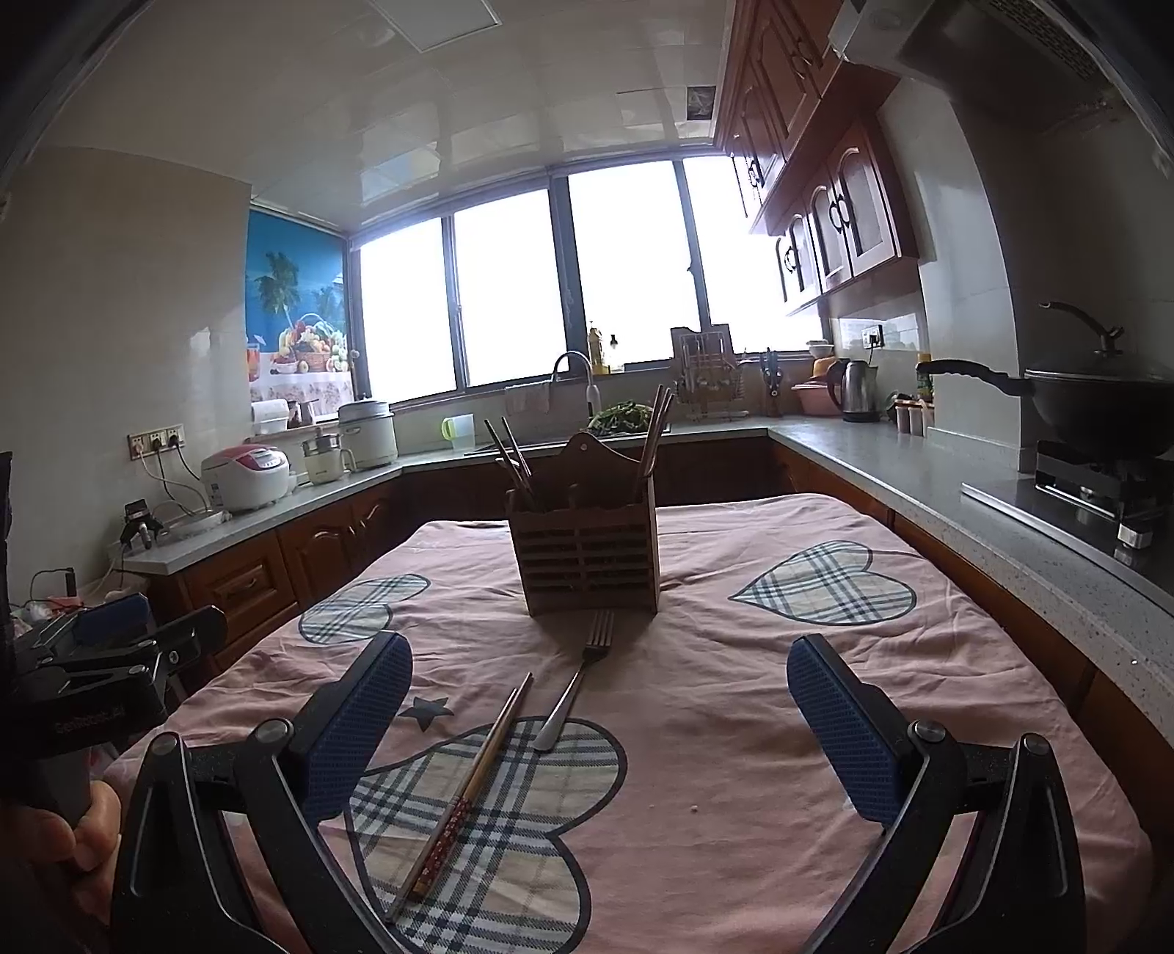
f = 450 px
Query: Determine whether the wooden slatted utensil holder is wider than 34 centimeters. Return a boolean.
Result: False
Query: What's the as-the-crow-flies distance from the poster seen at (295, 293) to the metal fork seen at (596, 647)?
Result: About 245.6 centimeters
